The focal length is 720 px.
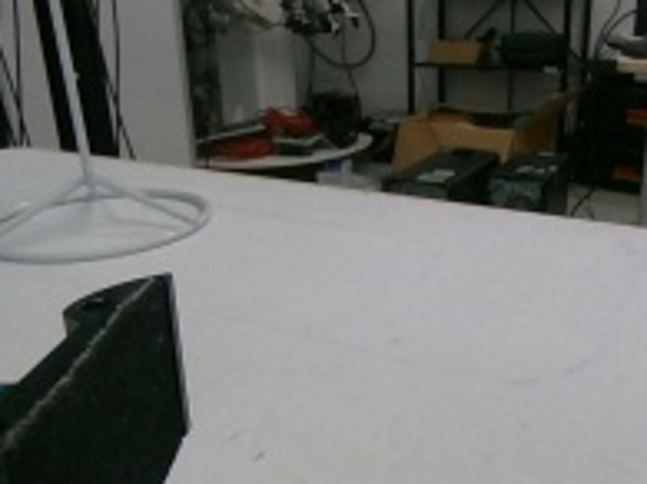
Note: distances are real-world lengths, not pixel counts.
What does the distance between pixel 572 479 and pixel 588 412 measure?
3.7 centimetres

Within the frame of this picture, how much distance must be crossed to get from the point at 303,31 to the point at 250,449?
2972 mm

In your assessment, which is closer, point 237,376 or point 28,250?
point 237,376

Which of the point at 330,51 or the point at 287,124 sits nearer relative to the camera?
the point at 287,124

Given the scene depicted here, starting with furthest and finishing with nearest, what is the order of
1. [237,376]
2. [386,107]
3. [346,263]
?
[386,107] → [346,263] → [237,376]

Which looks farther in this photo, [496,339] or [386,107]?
[386,107]

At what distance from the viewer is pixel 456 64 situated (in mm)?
2927

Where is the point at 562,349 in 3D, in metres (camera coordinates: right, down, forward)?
(0.093, 0.042, 0.270)

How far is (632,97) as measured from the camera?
2517 mm

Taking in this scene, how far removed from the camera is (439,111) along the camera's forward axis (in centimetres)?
296.0

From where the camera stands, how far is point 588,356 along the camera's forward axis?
0.870ft

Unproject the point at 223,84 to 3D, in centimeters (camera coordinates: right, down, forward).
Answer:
(-38.5, -62.5, 297.9)

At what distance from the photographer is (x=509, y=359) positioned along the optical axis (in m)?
0.268

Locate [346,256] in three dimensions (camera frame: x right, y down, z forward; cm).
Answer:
(1.3, 0.8, 38.3)

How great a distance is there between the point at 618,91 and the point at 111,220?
8.044ft

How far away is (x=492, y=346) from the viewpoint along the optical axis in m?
0.278

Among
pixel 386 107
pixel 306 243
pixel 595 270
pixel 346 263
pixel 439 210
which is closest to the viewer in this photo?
pixel 595 270

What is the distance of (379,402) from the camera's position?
0.800 ft

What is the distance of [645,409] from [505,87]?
9.971 feet

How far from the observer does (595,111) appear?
8.558ft

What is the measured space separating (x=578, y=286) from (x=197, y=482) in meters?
0.201

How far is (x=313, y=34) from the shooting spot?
131.66 inches

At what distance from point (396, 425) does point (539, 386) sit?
56mm
